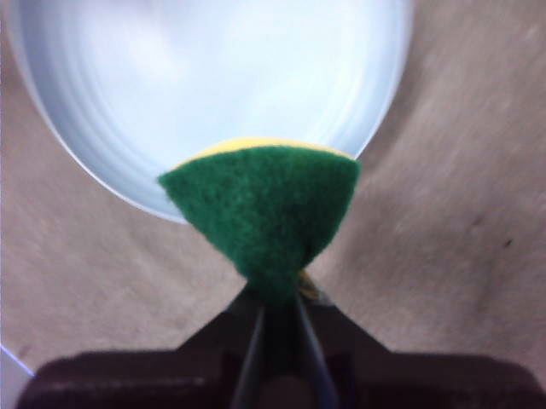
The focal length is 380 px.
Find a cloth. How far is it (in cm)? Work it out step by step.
Pixel: (264, 209)
Edges: (216, 247), (323, 147)
Apparent size = sqrt((323 - 216)**2 + (247 - 147)**2) = 146 px
Actual size ~ 4.3 cm
Distance from the camera = focal length * actual size / apparent size = 380 * 4.3 / 146 = 11.2 cm
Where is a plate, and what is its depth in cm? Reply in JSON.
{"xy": [206, 76], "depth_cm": 28.9}
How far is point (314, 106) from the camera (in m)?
0.282
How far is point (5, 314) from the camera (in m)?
0.250
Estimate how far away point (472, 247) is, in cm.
25.9
